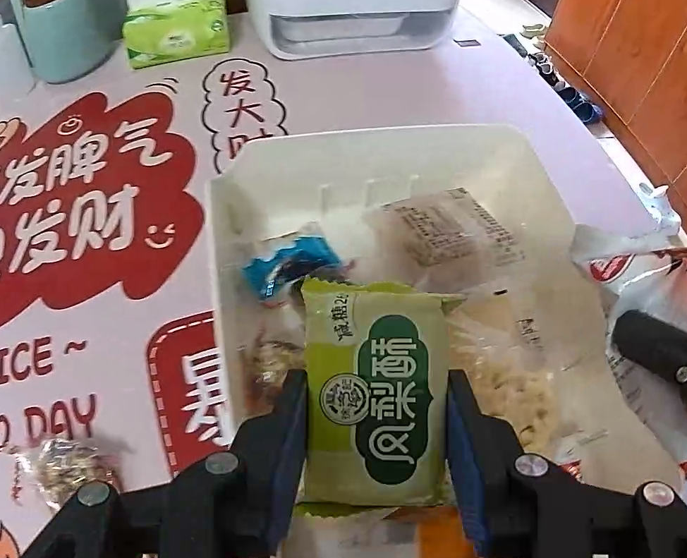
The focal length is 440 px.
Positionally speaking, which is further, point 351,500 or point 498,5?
point 498,5

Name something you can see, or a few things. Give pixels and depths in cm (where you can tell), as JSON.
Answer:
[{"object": "clear packet", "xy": [441, 226]}, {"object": "blue wrapped snack", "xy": [288, 269], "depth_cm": 30.2}, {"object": "green pineapple-cake packet", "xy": [374, 396], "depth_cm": 10.8}, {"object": "white bin", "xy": [259, 191], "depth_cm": 31.9}]

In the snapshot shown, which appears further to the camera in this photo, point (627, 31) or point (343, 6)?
point (627, 31)

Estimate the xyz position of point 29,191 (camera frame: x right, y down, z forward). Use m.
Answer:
(-0.327, -0.088, 0.356)

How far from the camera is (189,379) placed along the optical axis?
0.937 ft

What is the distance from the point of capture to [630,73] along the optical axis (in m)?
1.39

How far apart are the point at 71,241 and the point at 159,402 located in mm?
174

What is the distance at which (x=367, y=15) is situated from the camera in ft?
1.43

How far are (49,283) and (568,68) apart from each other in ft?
7.22

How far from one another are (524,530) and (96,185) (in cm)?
42.7

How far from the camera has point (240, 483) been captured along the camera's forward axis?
74mm

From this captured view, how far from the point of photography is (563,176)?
414 mm

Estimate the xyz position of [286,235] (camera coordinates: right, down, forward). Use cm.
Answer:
(-4.6, -3.4, 34.4)

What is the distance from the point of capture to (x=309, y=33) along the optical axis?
1.469ft

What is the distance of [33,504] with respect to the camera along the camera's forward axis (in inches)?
8.80

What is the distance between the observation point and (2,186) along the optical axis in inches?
14.07

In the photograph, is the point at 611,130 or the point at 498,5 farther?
the point at 498,5

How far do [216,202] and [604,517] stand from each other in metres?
0.26
